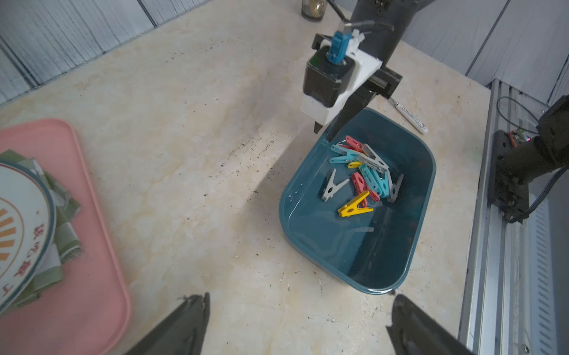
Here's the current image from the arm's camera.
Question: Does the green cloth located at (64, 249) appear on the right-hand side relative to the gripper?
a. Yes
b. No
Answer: b

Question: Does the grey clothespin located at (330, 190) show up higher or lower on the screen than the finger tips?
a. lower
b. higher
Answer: b

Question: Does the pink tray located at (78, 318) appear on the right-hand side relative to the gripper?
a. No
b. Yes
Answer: a

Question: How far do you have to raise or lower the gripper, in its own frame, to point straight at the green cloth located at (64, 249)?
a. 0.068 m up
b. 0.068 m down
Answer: b

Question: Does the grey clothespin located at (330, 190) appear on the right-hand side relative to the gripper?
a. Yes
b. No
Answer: a

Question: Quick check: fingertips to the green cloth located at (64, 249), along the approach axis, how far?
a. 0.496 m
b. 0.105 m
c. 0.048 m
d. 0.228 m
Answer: b

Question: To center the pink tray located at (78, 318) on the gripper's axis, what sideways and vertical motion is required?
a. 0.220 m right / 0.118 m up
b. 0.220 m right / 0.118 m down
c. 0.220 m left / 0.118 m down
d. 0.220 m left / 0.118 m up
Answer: c

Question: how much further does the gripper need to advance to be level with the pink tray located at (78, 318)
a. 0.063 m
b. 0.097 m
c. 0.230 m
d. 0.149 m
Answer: a

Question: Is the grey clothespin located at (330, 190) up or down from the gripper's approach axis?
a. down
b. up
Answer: a

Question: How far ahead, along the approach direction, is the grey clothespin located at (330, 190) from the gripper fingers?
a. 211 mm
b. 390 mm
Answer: a

